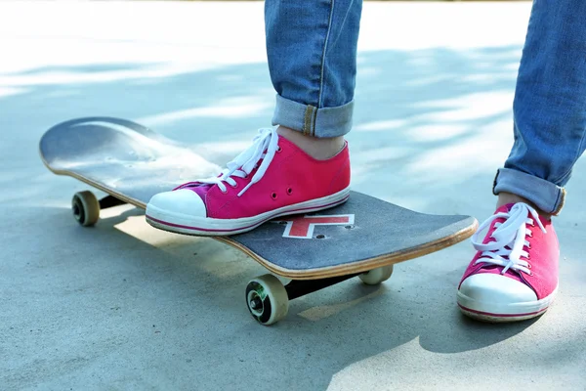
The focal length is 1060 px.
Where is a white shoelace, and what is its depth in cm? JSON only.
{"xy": [248, 161], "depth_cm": 137.2}
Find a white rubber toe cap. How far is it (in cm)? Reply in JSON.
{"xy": [496, 289], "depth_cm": 127.0}
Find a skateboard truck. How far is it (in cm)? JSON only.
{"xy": [279, 294], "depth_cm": 127.4}
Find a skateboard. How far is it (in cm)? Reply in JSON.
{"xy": [269, 243], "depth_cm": 131.1}
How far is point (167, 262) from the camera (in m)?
1.483
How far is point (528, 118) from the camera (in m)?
1.370
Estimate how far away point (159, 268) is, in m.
1.463
